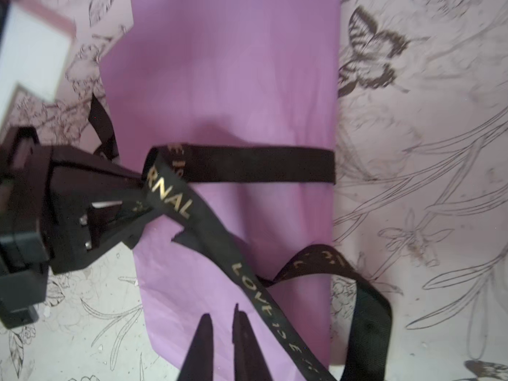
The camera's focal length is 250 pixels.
The lilac paper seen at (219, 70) sits 17 cm from the gripper's fingertips.
